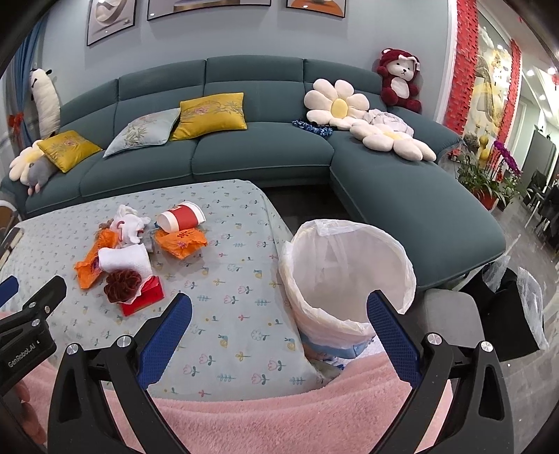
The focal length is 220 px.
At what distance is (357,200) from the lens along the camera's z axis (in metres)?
0.802

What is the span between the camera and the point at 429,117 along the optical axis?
1294 millimetres

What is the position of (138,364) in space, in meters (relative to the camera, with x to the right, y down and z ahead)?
(-0.053, 0.048, 0.057)

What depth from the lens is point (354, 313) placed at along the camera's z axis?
1.604 feet

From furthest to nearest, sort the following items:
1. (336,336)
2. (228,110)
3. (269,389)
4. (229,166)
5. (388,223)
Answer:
(228,110)
(229,166)
(388,223)
(336,336)
(269,389)

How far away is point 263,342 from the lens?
0.943ft

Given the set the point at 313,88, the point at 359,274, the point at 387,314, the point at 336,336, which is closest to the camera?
the point at 387,314

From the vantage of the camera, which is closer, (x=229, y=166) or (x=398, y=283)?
(x=398, y=283)

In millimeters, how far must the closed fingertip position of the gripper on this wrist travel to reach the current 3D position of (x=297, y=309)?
201

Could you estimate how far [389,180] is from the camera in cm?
75.3

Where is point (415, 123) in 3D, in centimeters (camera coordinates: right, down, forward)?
(101.1, -83.5, 124.2)

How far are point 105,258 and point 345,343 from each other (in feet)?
1.401

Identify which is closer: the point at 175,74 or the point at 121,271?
the point at 121,271

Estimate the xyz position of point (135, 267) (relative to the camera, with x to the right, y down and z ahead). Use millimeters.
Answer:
(-250, 56, 309)

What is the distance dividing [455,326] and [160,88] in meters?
2.033

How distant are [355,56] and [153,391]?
2223 mm

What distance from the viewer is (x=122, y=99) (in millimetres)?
1054

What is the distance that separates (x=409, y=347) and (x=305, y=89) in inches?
65.69

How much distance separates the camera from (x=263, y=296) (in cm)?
34.6

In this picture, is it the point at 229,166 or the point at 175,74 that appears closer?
the point at 229,166

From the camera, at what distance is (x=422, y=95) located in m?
1.270

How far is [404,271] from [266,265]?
0.875ft

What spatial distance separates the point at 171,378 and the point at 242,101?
1490 millimetres

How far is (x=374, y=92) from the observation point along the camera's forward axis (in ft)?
4.571

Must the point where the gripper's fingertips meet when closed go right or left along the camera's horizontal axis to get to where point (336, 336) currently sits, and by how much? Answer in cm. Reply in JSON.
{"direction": "right", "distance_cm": 8.1}

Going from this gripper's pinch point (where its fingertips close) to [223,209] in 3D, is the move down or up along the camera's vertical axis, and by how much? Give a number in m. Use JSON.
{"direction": "up", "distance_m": 0.099}

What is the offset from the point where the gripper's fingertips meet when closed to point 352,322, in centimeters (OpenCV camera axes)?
(10.2, 9.0, 15.4)
